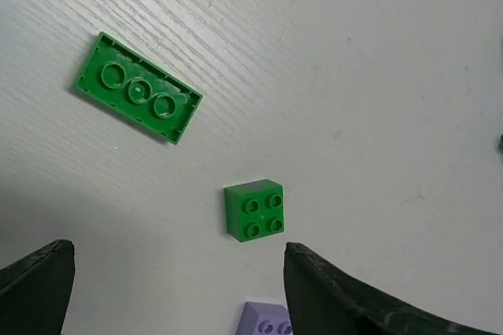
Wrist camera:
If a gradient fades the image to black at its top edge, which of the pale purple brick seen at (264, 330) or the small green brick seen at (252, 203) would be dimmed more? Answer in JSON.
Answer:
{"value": "the small green brick"}
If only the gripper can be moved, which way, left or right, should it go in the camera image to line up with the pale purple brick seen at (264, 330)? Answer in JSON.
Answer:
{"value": "right"}
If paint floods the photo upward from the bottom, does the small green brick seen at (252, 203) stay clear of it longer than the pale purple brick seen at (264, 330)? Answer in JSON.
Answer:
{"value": "yes"}
